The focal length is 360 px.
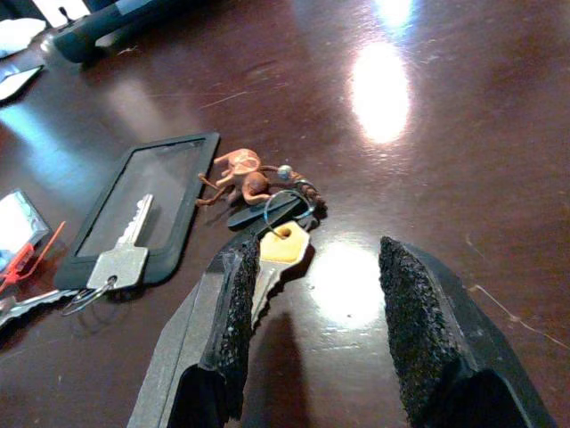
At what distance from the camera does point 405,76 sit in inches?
7.80

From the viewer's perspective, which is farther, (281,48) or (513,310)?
(281,48)

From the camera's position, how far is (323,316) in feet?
0.400

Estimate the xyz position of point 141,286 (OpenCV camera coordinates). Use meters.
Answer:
(-0.062, 0.033, 0.155)

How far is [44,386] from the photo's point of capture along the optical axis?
0.139 metres

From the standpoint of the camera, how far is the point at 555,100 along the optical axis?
0.151m

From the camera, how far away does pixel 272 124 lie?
0.208 m

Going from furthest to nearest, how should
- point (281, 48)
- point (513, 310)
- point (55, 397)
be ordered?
point (281, 48), point (55, 397), point (513, 310)

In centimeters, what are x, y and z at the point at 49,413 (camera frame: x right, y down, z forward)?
(-8.5, 7.4, 13.0)

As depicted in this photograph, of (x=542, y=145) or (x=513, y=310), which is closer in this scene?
(x=513, y=310)

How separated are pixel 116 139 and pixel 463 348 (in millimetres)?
258

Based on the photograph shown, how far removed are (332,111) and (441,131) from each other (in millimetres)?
61

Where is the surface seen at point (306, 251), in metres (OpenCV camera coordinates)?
(0.009, 0.016, 0.141)

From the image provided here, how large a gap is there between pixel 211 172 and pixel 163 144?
0.053 m

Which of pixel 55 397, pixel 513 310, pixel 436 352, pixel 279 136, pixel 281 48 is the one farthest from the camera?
pixel 281 48

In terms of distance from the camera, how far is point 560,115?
0.475 feet

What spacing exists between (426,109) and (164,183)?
5.58 inches

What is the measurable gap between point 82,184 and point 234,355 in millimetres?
199

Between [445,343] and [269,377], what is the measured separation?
0.207 feet

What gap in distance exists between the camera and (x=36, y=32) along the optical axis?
1.939 feet

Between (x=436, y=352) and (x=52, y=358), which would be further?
(x=52, y=358)

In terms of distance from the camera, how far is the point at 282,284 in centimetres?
13.5

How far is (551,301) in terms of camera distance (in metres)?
0.103
